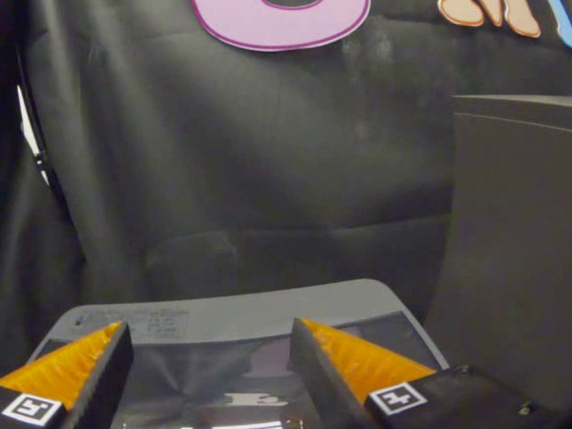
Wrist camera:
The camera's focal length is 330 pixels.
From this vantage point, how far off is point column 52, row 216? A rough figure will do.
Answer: Roughly 35 centimetres.
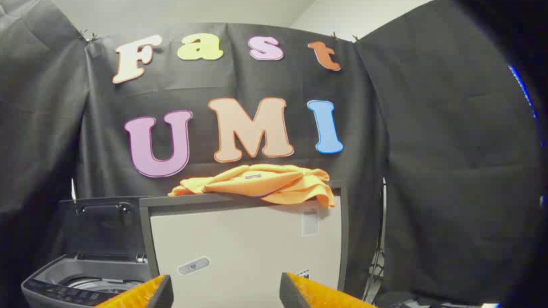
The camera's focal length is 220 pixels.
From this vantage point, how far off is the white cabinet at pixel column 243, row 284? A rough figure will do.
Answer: Roughly 32 centimetres.
